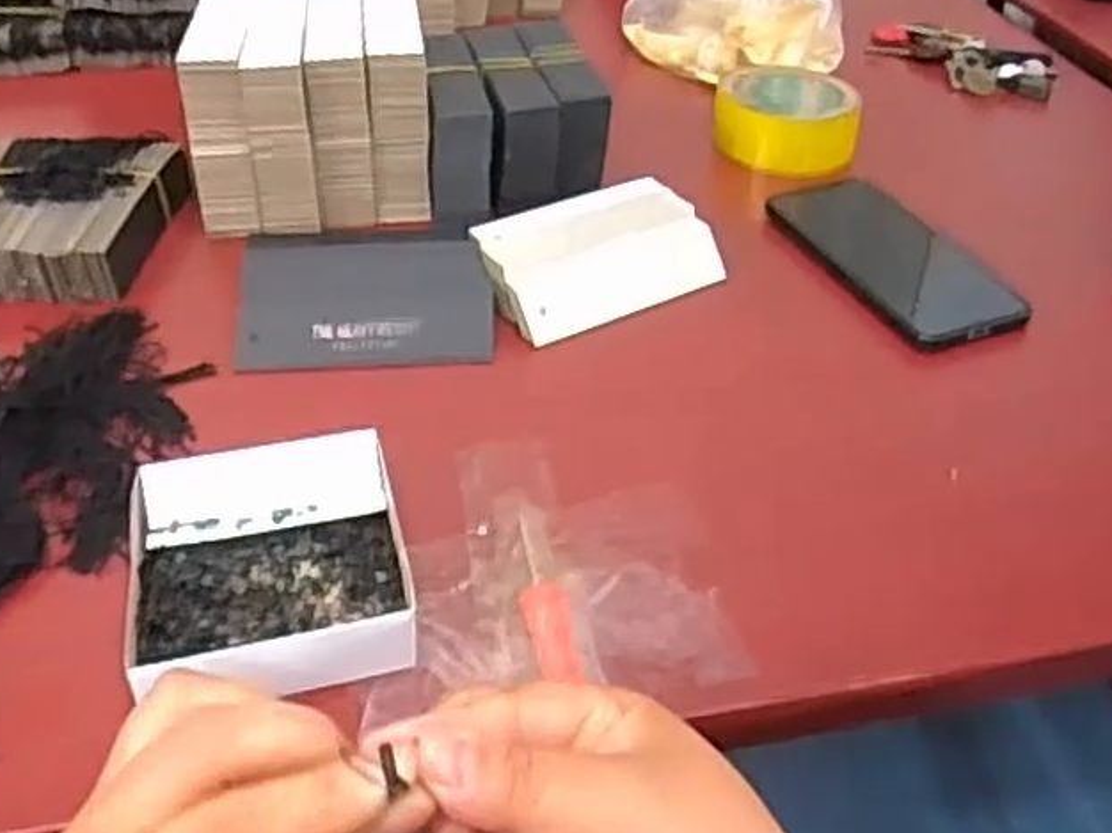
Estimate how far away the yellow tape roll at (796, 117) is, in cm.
78.9
